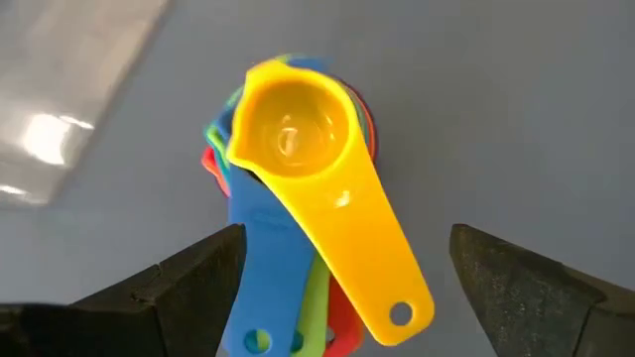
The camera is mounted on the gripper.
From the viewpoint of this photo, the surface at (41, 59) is 24.3 centimetres away.
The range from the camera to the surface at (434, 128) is 20.9 centimetres.
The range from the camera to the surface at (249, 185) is 13.7 centimetres.
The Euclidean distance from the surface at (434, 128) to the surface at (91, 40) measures 26.2 centimetres.
